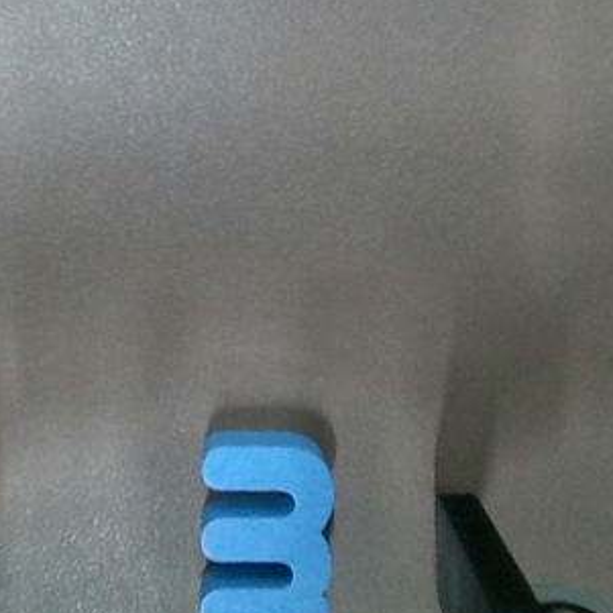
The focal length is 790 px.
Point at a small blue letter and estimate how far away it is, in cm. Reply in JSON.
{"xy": [261, 532], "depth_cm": 14.5}
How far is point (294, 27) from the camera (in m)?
0.141
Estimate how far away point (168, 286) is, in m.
0.146
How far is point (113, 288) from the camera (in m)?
0.146
